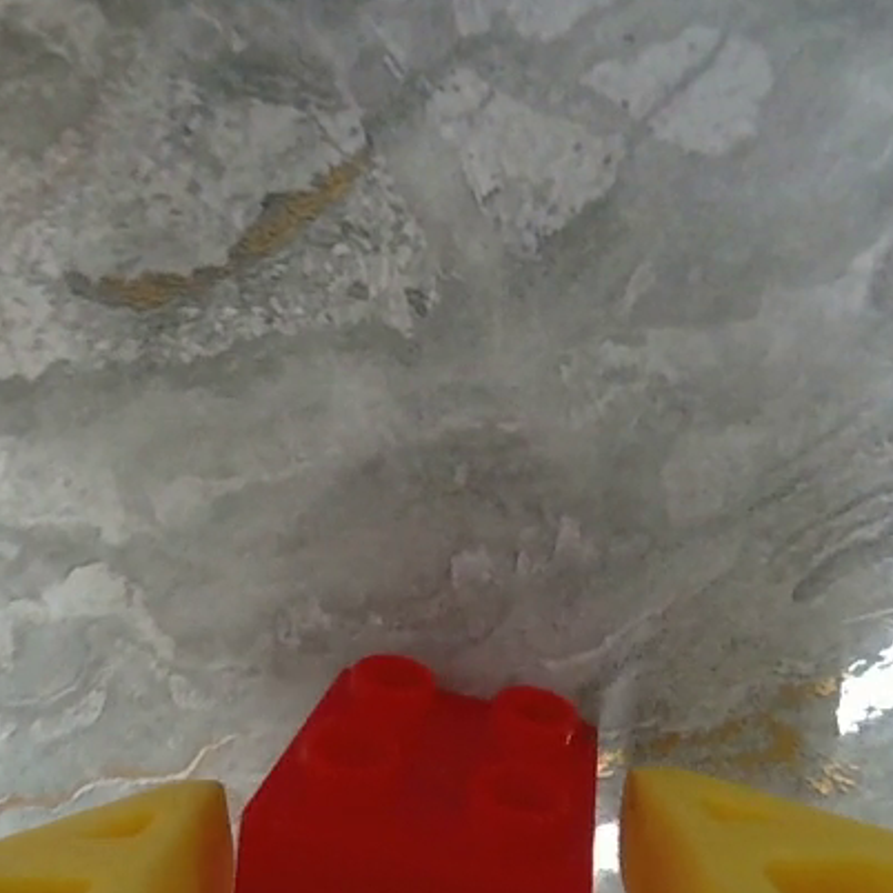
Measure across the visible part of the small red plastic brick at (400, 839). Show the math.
Actual span ≈ 3.1 cm
Opposite edges: (240, 834), (589, 847)
Span in pixels = √((589 - 240)² + (847 - 834)²) = 349 px
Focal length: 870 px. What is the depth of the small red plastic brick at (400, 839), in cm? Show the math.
Distance = focal length · actual span / span in pixels = 870 · 3.1 / 349 = 7.7 cm
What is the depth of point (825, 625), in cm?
9.3
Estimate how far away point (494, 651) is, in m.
0.102
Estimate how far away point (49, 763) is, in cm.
12.0
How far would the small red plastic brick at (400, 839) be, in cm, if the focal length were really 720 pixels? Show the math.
Distance = focal length · actual span / span in pixels = 720 · 3.1 / 349 = 6.4 cm
